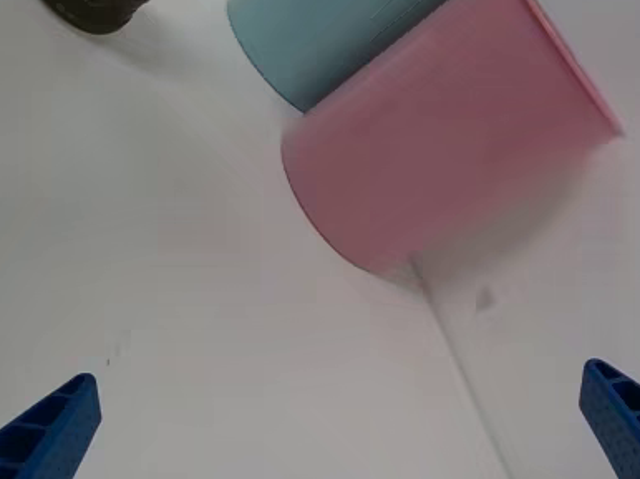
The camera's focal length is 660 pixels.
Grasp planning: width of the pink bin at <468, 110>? 14.7 cm
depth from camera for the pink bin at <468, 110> 44.9 cm
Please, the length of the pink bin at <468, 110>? 22.1 cm
